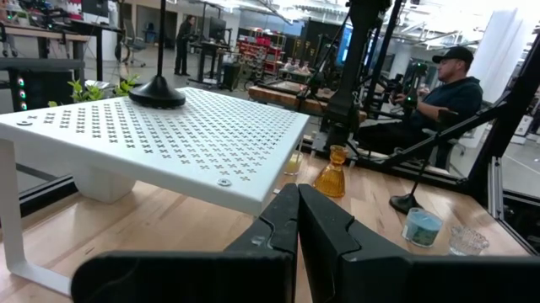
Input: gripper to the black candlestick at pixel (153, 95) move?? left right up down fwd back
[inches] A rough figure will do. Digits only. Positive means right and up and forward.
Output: [-6, +0, +9]
